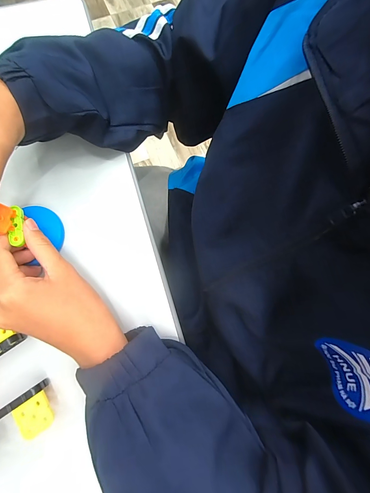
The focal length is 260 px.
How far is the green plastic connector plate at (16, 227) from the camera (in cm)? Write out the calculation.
Endpoints: (15, 205), (16, 247)
True span ≈ 3.7 cm
Span in the image = √((16 − 15)² + (247 − 205)²) = 42 px
Depth = focal length × true span ÷ span in the image = 260 × 3.7 ÷ 42 = 22.9 cm
